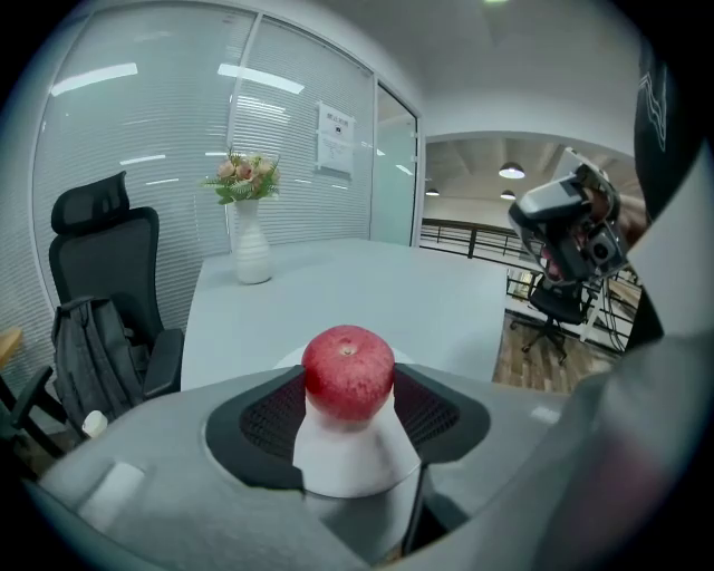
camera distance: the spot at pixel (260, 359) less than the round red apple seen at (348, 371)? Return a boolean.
False

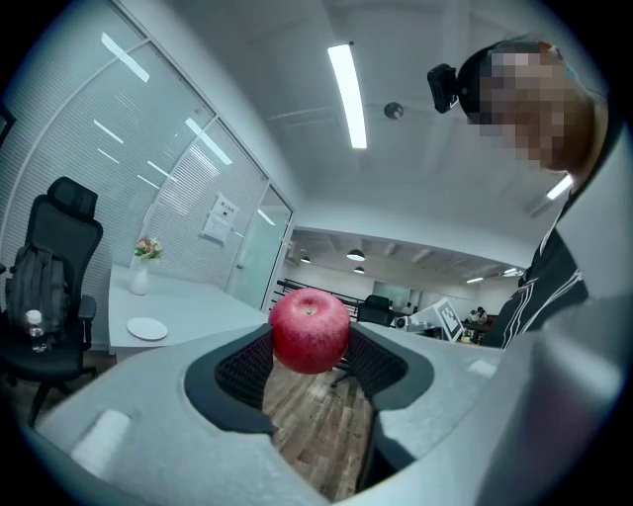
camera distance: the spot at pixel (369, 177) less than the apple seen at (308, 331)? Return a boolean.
False

